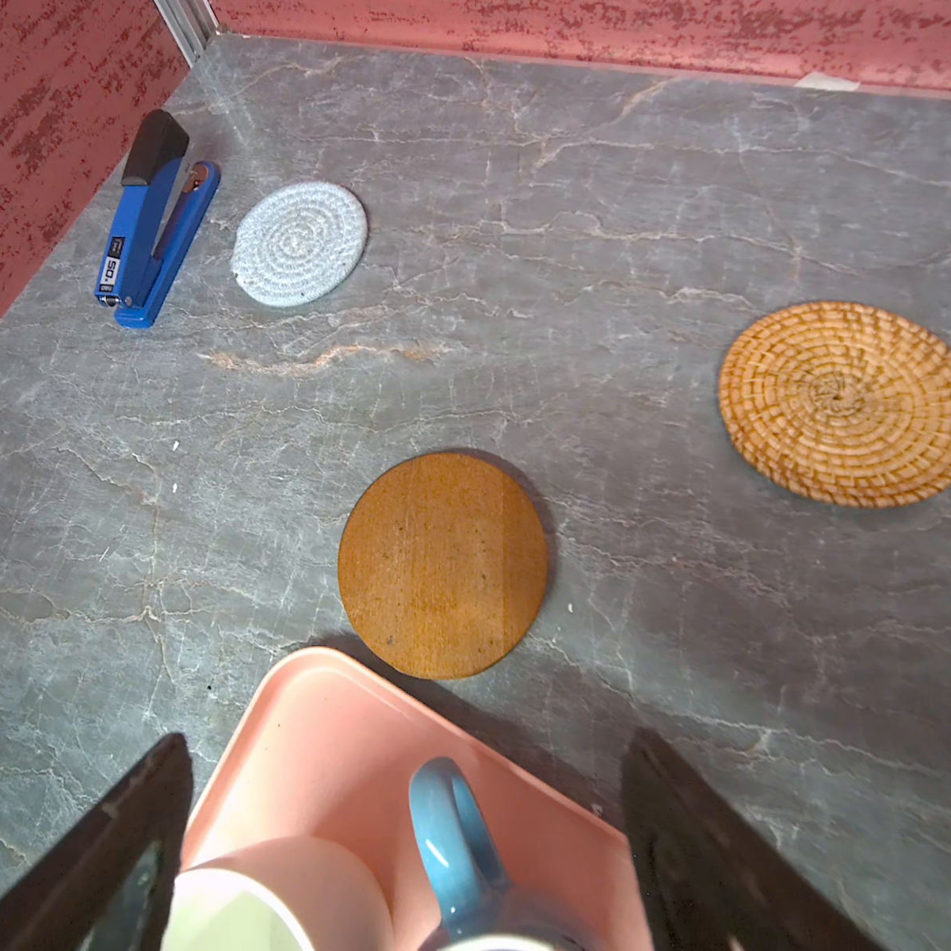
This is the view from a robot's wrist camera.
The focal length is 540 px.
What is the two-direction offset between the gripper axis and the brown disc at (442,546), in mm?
25 right, 73 down

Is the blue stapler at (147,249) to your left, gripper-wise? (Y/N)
Y

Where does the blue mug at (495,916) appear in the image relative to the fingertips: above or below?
below

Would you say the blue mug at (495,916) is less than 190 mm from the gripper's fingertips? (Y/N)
Y

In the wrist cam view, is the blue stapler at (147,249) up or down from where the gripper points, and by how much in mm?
41 up

